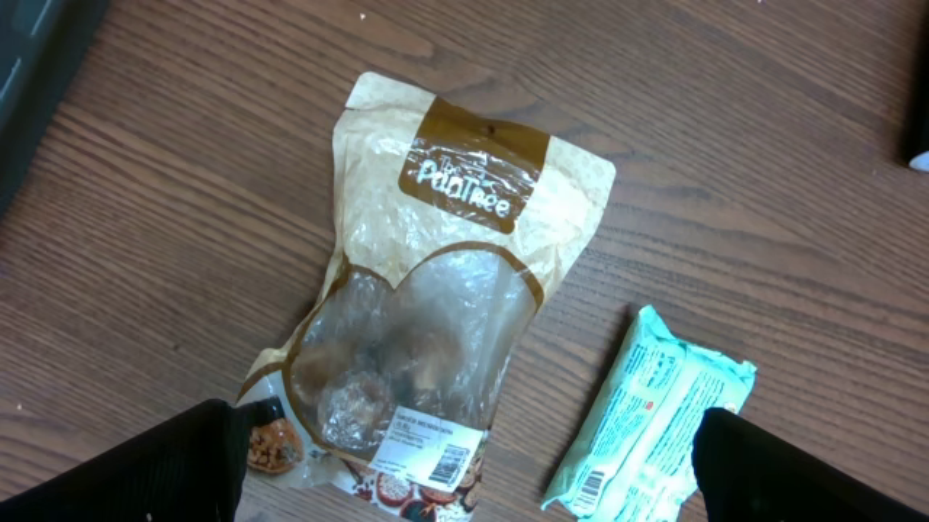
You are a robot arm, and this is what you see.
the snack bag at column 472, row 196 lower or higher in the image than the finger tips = higher
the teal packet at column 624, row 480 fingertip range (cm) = 21
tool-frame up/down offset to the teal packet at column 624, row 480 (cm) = down by 15
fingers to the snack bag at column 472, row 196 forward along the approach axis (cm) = 17
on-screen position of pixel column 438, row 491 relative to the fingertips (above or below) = below
